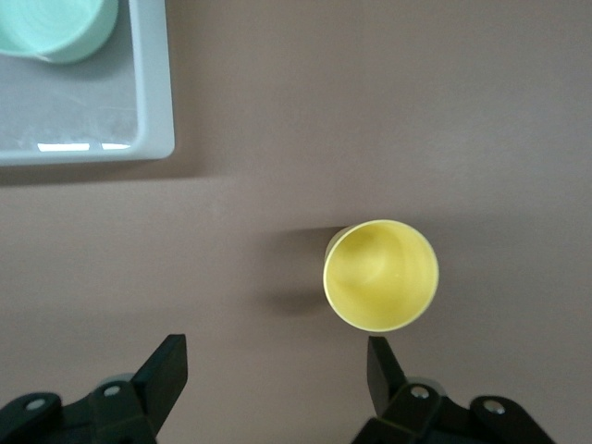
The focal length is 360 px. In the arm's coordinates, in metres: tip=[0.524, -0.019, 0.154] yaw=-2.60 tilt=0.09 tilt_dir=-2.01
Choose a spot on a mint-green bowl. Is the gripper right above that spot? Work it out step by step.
Mint-green bowl: pixel (56, 28)
Where the gripper would land: (275, 289)
Error right in the image ≈ -0.173 m
Error up in the image ≈ 0.221 m
Image right, in the arm's axes = (cos(yaw), sin(yaw)) = (cos(-2.60), sin(-2.60)) = (-0.857, -0.516)
Image up, in the arm's axes = (-sin(yaw), cos(yaw)) = (0.516, -0.857)
Move = error right * image right + error up * image up = -0.173 * (-0.857, -0.516) + 0.221 * (0.516, -0.857) = (0.262, -0.100) m
New position = tip + move = (0.524, -0.019) + (0.262, -0.100) = (0.786, -0.119) m
Length of the move = sqrt(0.262^2 + (-0.100)^2) = 0.280 m
Lined up (within 0.02 m)? 0.280 >= 0.02, so no
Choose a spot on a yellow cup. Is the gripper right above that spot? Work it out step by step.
Yellow cup: pixel (380, 276)
Where the gripper would land: (275, 289)
Error right in the image ≈ 0.093 m
Error up in the image ≈ 0.011 m
Image right, in the arm's axes = (cos(yaw), sin(yaw)) = (cos(-2.60), sin(-2.60)) = (-0.857, -0.516)
Image up, in the arm's axes = (-sin(yaw), cos(yaw)) = (0.516, -0.857)
Move = error right * image right + error up * image up = 0.093 * (-0.857, -0.516) + 0.011 * (0.516, -0.857) = (-0.074, -0.057) m
New position = tip + move = (0.524, -0.019) + (-0.074, -0.057) = (0.450, -0.076) m
Length of the move = sqrt((-0.074)^2 + (-0.057)^2) = 0.093 m
Lined up (within 0.02 m)? 0.093 >= 0.02, so no
